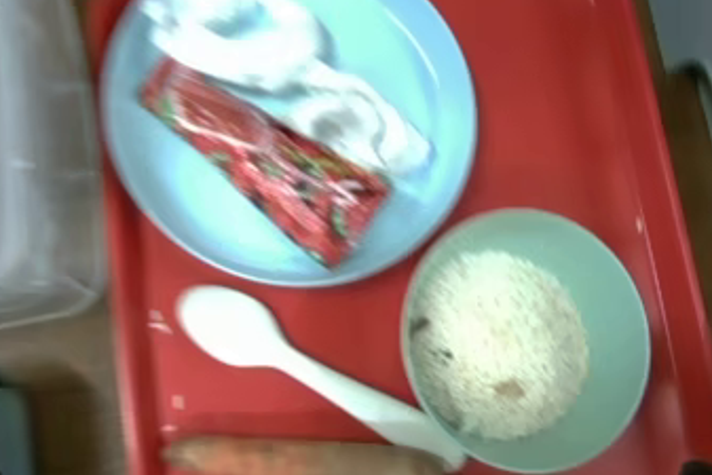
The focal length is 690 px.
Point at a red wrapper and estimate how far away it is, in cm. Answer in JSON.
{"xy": [313, 191], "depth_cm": 33.1}
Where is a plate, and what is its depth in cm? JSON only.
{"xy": [394, 43], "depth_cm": 36.6}
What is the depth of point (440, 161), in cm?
35.6
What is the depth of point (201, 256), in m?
0.319
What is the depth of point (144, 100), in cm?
34.0
